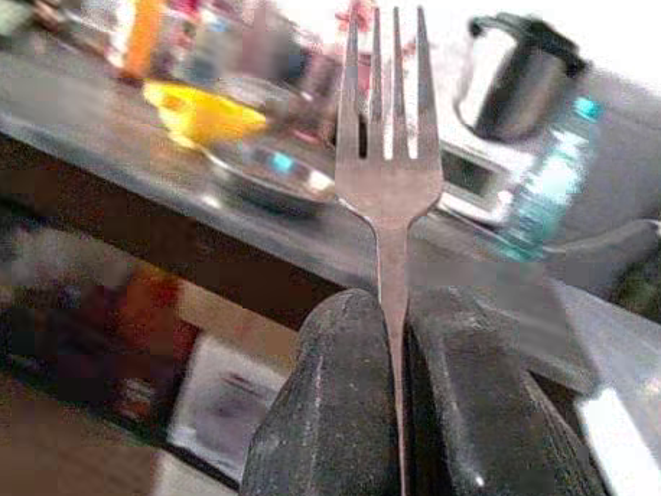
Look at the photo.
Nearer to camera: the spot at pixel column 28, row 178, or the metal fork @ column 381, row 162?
The metal fork @ column 381, row 162
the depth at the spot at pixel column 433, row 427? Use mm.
65mm
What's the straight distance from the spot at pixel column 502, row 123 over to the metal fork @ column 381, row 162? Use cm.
85.8cm
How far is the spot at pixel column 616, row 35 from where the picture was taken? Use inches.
42.9in
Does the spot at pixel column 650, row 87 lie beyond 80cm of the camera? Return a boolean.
True
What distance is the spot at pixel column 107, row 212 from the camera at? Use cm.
59.8cm
